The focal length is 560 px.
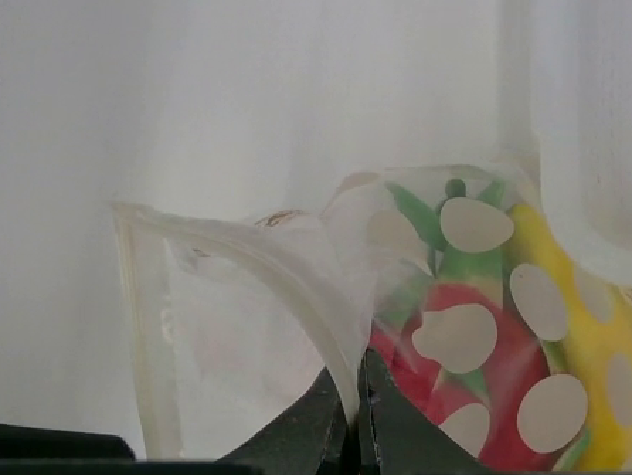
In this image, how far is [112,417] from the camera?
43.3 cm

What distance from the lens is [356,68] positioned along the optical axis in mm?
389

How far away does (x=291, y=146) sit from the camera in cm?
40.2

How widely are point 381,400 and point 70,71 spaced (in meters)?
0.520

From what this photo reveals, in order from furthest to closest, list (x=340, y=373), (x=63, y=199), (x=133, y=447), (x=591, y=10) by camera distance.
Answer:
(x=63, y=199) > (x=133, y=447) > (x=591, y=10) > (x=340, y=373)

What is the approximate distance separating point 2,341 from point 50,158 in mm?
167

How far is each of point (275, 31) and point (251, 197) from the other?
0.126m

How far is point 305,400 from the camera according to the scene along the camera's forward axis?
0.103 m

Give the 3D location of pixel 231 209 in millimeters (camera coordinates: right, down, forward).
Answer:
(-61, -20, 416)

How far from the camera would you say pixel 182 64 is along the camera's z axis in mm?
468

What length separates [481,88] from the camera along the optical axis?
0.344 m

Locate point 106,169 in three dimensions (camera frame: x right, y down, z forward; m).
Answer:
(-0.173, -0.056, 0.485)

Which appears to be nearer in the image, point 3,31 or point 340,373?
point 340,373

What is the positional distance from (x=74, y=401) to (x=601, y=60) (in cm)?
45.1

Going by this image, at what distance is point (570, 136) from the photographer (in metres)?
0.216

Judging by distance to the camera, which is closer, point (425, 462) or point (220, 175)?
point (425, 462)

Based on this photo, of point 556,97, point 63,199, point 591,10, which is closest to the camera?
point 556,97

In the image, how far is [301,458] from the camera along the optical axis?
7.6cm

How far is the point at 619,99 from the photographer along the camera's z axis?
30.3cm

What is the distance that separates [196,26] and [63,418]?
33.4 cm

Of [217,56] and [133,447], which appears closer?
[133,447]

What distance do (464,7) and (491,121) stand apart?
8.1cm

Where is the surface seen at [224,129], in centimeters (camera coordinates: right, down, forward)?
(-6.8, -8.0, 43.3)
